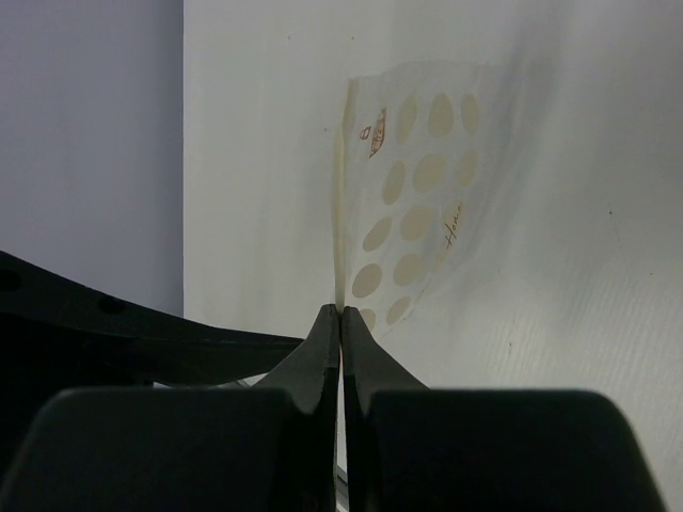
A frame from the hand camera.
Input: The spot at x=300, y=278 — depth?
Output: 45.2 centimetres
Input: Estimate the distance between the camera and the spot at x=231, y=125.
Output: 51.1 centimetres
Input: What is the distance between the camera and the spot at x=320, y=117?
Output: 39.6 centimetres
Input: Which object has the greater depth, the spot at x=586, y=57 or the spot at x=164, y=83?
Output: The spot at x=164, y=83
Input: How far does the camera sit from the spot at x=475, y=72?
Output: 27.8 centimetres
Input: Camera distance of the spot at x=355, y=345?
Output: 10.3 centimetres
Input: Give me the direct distance from the spot at x=320, y=117 to the spot at x=231, y=125.
Output: 16.7 centimetres
